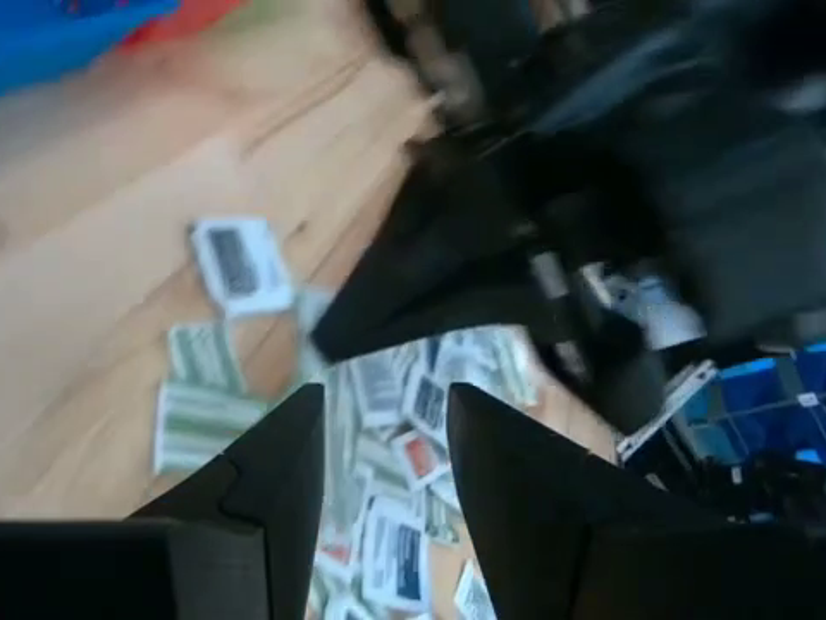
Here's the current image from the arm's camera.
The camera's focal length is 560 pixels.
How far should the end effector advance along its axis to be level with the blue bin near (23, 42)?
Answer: 0.095 m.
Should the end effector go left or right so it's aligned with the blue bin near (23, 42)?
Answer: Left.
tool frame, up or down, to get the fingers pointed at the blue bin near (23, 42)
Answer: Up.
